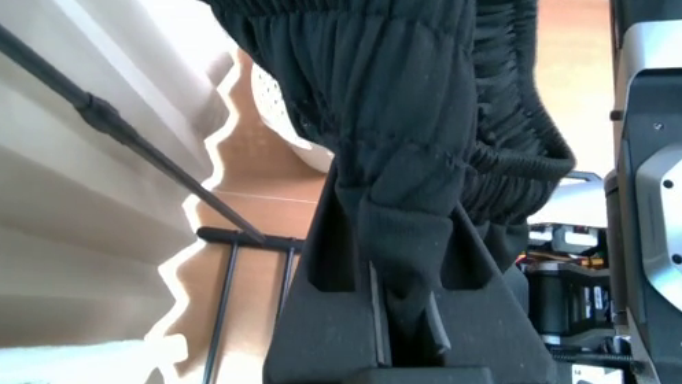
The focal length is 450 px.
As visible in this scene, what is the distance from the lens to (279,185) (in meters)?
1.34

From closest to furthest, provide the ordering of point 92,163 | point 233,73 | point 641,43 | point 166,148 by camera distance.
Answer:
1. point 641,43
2. point 92,163
3. point 166,148
4. point 233,73

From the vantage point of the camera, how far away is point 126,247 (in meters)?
1.05

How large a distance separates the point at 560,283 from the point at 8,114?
113.0cm

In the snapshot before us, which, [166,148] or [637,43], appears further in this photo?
[166,148]

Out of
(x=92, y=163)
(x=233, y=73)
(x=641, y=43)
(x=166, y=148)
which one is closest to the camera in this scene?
(x=641, y=43)

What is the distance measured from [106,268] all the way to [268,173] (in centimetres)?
53.3

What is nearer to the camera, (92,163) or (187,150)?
(92,163)

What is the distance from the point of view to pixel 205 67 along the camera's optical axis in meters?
1.23

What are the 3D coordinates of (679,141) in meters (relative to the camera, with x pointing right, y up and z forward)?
(0.301, 0.044, 0.387)

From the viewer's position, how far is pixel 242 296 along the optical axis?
123.0cm

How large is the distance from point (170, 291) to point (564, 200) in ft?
3.37

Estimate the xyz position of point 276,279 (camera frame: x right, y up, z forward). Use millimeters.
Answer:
(-173, -234, 1226)

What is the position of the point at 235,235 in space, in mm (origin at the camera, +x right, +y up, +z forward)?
(-297, -120, 1277)

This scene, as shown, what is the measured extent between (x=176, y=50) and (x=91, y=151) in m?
0.33

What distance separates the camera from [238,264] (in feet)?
4.14

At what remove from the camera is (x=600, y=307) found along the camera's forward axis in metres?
0.93

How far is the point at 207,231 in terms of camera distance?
129.2 cm

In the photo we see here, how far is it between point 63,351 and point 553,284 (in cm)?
97.9

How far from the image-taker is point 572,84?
4.404 ft

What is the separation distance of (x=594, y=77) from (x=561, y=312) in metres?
0.75

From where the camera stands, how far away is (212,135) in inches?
53.39

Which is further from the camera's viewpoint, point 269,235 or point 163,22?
point 269,235
